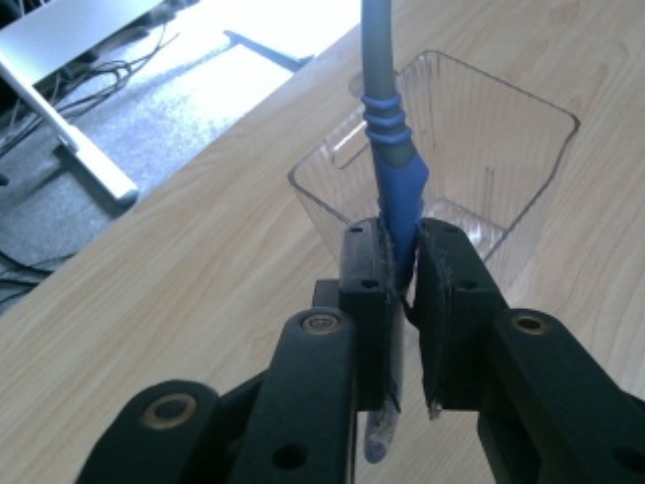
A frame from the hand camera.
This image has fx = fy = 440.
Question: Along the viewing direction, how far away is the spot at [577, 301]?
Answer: 0.249m.

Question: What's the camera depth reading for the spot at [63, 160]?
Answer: 1.574m.

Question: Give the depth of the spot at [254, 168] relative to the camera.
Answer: 0.386m.

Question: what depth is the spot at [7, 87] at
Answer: 1.769m.

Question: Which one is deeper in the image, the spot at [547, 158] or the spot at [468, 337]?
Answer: The spot at [547, 158].

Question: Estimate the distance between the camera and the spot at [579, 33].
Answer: 0.379m.

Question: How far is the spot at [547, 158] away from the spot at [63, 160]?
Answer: 1.704m.

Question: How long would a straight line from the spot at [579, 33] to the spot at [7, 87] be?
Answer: 2.037m.

